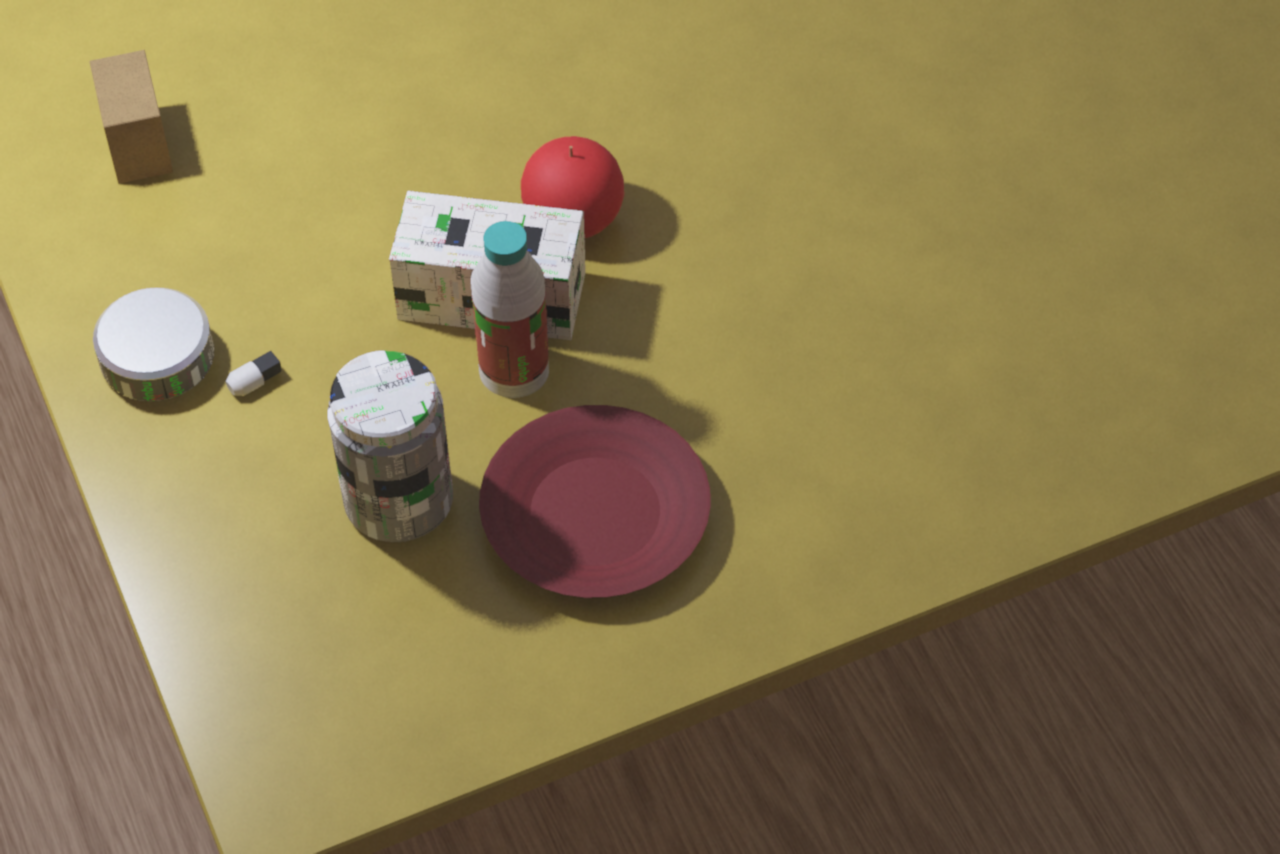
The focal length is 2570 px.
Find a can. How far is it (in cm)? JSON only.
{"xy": [153, 344], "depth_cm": 187.7}
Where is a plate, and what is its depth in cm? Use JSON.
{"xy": [594, 501], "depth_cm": 183.3}
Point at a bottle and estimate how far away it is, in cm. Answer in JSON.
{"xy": [510, 313], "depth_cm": 180.9}
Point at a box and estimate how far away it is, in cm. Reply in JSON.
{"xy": [455, 250], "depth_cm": 187.8}
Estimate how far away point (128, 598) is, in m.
1.792
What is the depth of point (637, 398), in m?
1.890
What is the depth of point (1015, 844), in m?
2.427
